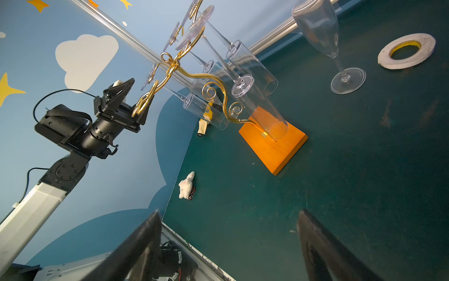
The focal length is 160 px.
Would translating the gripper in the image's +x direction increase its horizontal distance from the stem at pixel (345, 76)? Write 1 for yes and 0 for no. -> 0
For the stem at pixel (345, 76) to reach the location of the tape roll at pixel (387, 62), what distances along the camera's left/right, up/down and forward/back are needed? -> Right by 4.4 cm; up by 0.9 cm; back by 5.5 cm
